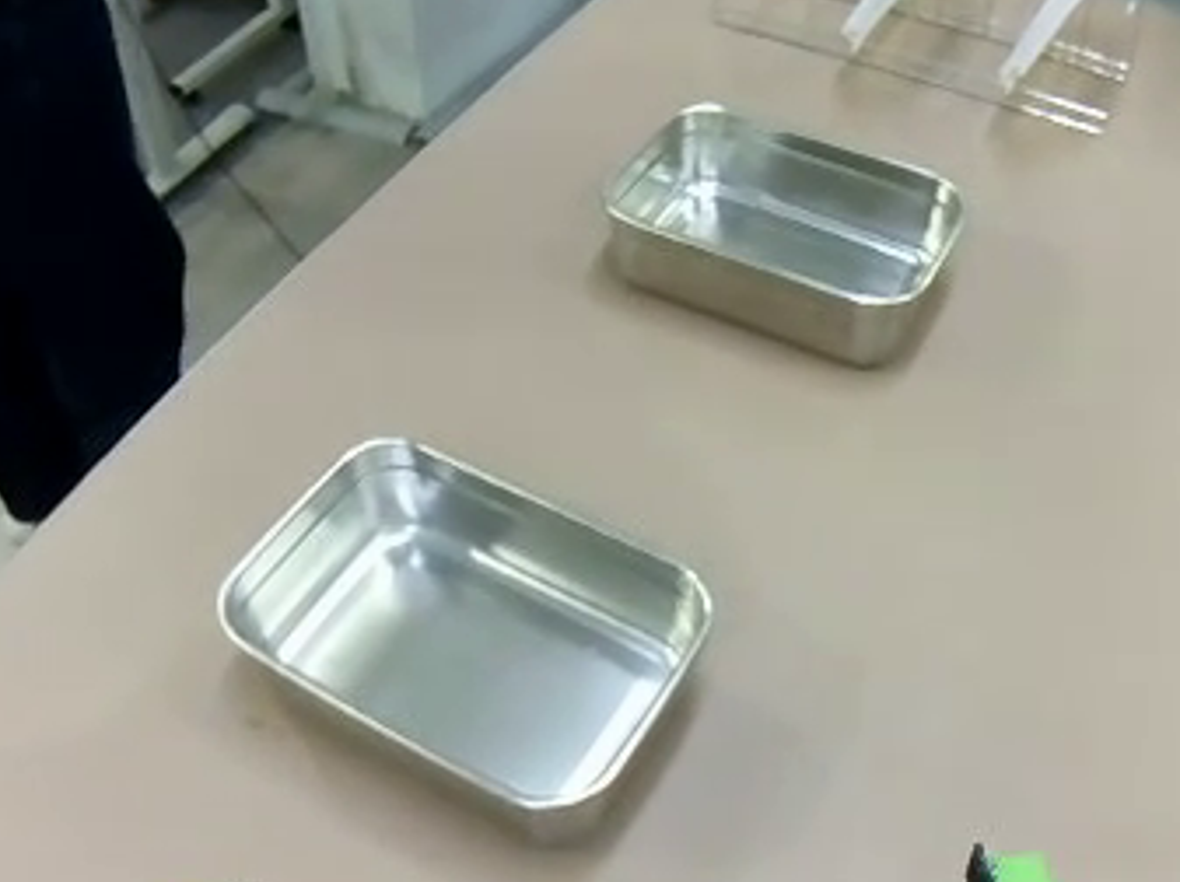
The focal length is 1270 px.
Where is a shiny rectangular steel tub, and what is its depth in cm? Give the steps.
Position in the image: (460, 617)
Opposite edges: (296, 510), (648, 726)
Apparent span = √((648 − 296)² + (726 − 510)²) = 413 px
Real span ≈ 17.9 cm
Depth = focal length × real span / apparent span = 1270 × 17.9 / 413 = 55.0 cm
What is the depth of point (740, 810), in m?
0.51
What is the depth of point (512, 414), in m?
0.64
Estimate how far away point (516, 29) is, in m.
2.53
